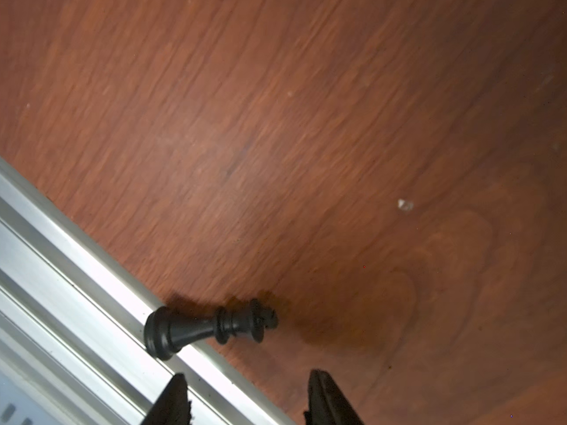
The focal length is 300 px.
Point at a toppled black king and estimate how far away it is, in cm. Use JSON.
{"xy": [207, 327], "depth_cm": 11.0}
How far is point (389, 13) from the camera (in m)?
0.079
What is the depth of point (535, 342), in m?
0.096
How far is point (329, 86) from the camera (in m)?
0.087
